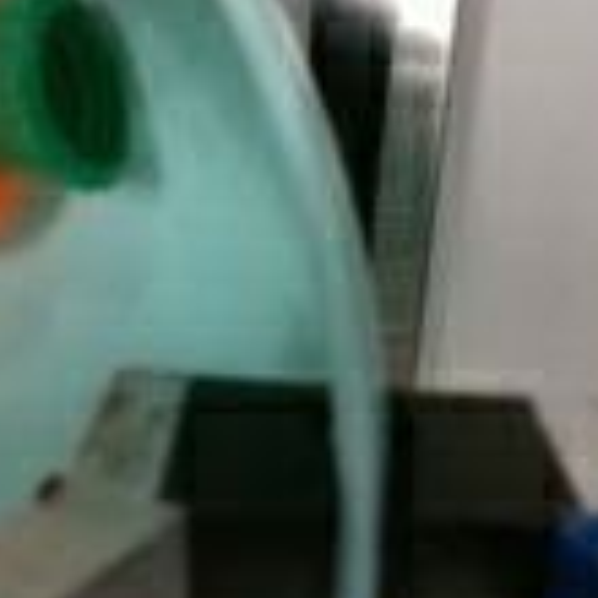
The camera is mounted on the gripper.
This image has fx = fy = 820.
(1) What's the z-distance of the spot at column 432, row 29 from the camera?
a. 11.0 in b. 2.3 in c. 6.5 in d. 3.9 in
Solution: c
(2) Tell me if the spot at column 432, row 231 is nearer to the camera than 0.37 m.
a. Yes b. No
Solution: a
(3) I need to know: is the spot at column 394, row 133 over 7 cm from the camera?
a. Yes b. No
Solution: a
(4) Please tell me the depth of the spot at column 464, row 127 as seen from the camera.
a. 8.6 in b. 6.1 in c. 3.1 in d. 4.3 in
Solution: a
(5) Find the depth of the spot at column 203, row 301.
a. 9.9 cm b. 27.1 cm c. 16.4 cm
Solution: a
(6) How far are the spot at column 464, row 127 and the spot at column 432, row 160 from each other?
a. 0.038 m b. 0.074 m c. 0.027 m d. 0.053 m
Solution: d
